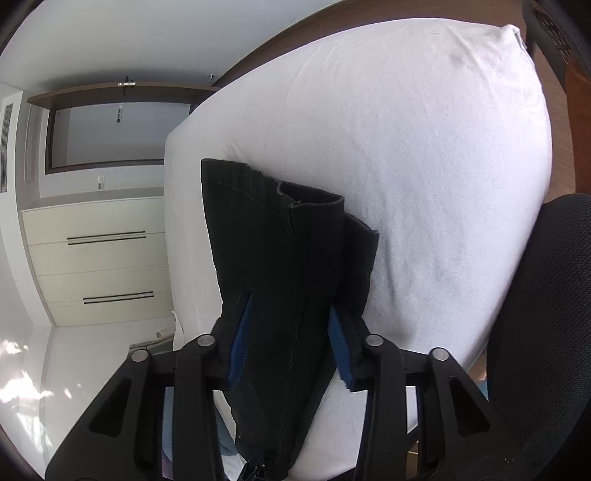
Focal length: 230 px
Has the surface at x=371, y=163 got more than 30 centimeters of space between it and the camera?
No.
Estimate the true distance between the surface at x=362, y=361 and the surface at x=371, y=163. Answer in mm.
91 millimeters.
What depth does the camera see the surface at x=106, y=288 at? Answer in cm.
225.3 centimeters.
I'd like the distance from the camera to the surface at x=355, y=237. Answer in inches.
4.2 inches.
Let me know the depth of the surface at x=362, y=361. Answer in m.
0.073 meters.
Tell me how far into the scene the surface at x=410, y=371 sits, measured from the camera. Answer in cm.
6.5 centimeters.
